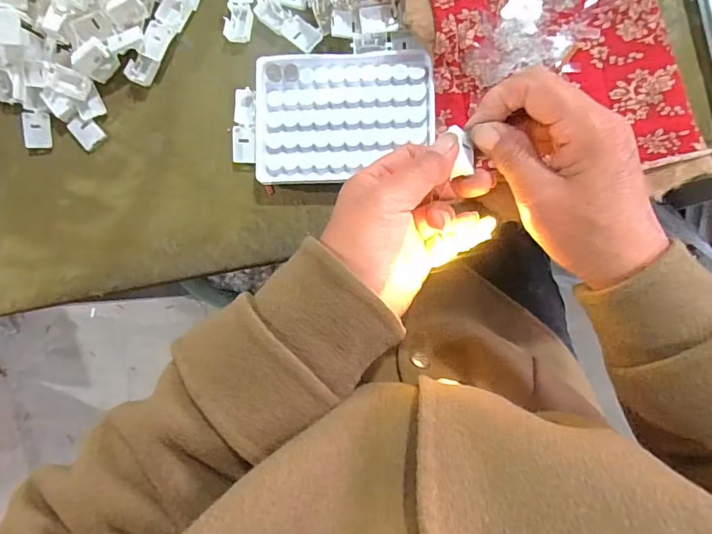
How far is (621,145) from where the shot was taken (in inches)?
8.81

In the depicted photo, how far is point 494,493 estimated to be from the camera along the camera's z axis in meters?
0.19

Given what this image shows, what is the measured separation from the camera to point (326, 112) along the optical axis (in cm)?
34.3

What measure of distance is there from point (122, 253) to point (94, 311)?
2.765 feet

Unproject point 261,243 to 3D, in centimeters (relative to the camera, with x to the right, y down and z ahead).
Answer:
(-7.2, -1.8, 35.8)

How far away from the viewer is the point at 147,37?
356 millimetres

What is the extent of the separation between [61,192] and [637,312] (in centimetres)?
40.6

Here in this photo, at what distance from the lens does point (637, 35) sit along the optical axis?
1.051 feet

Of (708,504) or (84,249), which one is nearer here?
(708,504)

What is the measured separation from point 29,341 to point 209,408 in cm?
107.5

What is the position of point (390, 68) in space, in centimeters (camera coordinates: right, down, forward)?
(2.5, -14.3, 33.9)

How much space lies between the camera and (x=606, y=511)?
0.584 ft

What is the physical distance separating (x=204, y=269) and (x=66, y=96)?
16.7 cm

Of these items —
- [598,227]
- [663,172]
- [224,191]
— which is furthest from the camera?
[224,191]

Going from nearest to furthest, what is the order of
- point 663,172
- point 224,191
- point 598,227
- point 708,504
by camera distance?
point 708,504 < point 598,227 < point 663,172 < point 224,191

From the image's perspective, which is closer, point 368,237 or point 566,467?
point 566,467

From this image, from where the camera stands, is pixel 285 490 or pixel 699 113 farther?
pixel 699 113

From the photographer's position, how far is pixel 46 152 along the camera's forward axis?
37.0 centimetres

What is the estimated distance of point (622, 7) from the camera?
1.056 feet

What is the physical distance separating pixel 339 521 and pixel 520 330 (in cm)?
32.2

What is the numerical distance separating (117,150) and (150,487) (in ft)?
0.85

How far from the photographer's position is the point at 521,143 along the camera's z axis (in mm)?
253

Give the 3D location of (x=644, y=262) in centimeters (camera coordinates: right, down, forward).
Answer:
(14.3, -0.2, 23.2)
